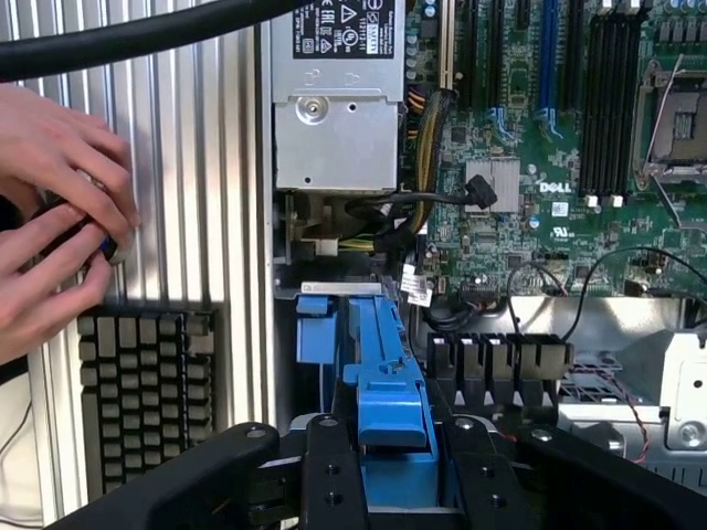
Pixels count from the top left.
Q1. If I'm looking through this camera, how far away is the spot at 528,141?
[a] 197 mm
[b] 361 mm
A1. [b]

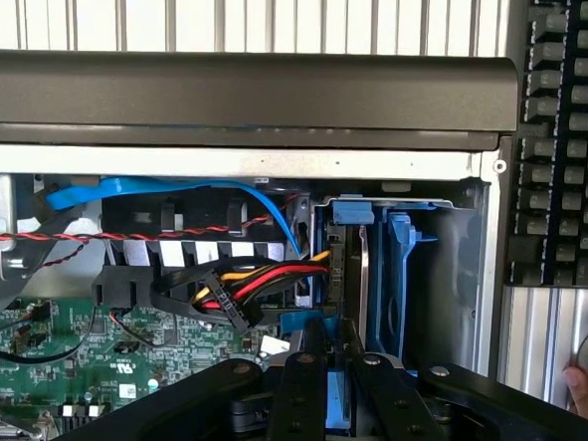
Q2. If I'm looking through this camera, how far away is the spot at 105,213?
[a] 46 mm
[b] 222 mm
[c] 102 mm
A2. [b]

